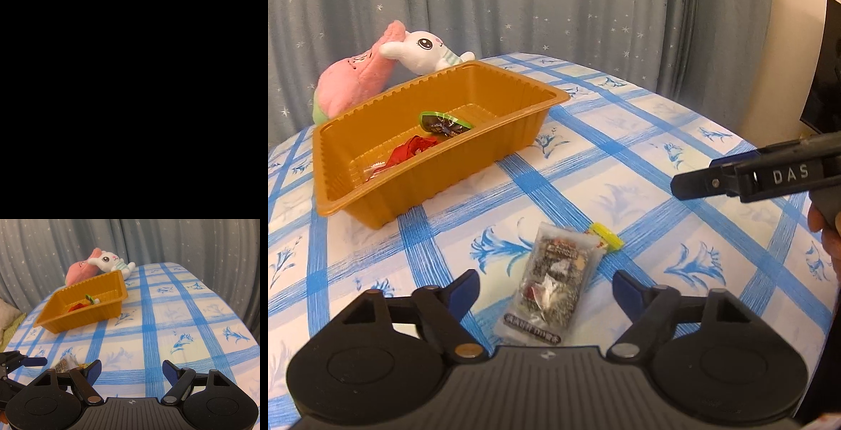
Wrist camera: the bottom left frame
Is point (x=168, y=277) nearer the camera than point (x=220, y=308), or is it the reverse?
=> Of point (x=220, y=308) and point (x=168, y=277), the one nearer the lens is point (x=220, y=308).
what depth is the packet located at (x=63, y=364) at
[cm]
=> The range from the camera to the packet located at (x=63, y=364) is 18.0 cm.
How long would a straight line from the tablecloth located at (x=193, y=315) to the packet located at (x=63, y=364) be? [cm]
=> The distance separating the tablecloth located at (x=193, y=315) and the packet located at (x=63, y=364) is roughly 28.2 cm.
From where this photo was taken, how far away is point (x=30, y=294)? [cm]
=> The camera is separated from point (x=30, y=294) by 85.1 cm.
